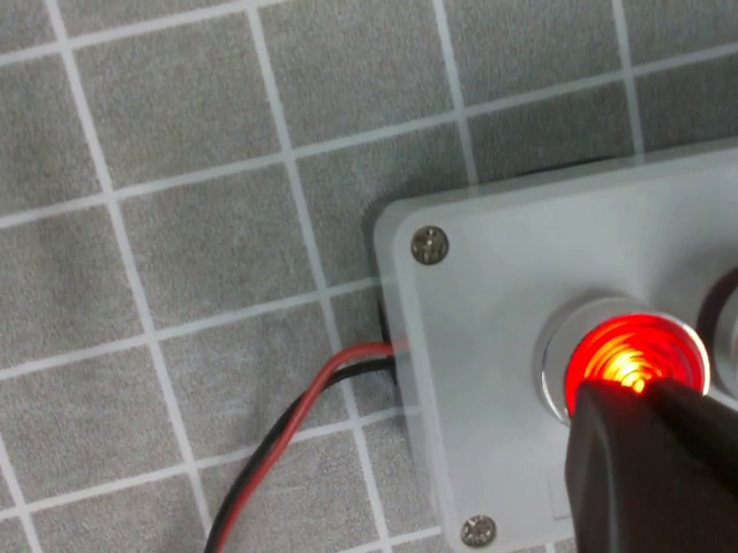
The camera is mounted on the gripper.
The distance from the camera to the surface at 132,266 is 179 mm.
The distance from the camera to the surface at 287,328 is 185 mm.
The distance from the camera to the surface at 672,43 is 183 mm.
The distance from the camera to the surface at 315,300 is 184 mm.
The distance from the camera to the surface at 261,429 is 188 mm.
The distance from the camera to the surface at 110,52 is 170 mm.
